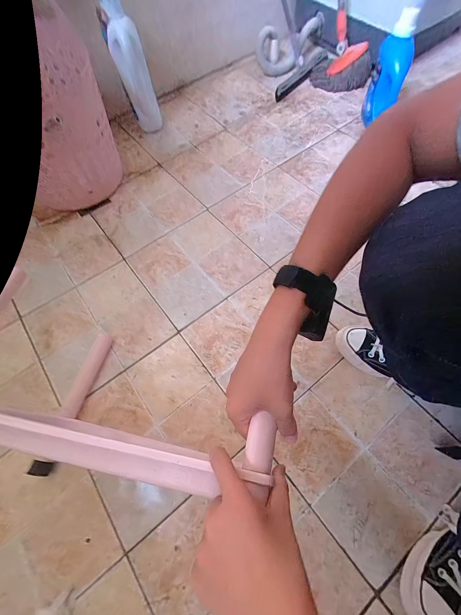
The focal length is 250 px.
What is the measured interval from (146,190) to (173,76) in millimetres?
563

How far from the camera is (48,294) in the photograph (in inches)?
27.85

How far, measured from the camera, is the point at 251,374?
241 mm

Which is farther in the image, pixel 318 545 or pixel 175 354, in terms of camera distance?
pixel 175 354

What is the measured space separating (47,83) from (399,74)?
106.7 cm

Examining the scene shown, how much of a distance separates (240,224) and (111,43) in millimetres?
650

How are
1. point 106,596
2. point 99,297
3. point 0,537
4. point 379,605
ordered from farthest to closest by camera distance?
point 99,297 > point 0,537 > point 106,596 > point 379,605

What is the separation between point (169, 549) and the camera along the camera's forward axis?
1.396 ft

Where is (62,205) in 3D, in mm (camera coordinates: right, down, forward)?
(-506, -304, 821)

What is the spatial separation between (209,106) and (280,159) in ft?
1.274

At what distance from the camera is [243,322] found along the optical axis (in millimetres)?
624

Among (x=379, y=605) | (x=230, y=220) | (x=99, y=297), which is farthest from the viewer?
(x=230, y=220)

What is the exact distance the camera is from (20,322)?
675 millimetres

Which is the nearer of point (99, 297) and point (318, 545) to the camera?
point (318, 545)

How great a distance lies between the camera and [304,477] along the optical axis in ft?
1.499

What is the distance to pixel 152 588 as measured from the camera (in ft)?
1.336

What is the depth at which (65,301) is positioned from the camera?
27.46 inches

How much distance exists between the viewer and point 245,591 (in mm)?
167

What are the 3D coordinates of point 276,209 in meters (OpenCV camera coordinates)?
(0.143, -0.296, 0.782)

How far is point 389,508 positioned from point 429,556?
7.2cm

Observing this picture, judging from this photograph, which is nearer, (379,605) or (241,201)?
(379,605)

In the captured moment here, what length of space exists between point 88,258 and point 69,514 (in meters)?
0.606

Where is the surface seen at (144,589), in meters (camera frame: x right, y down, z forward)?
(-0.141, 0.471, 0.407)
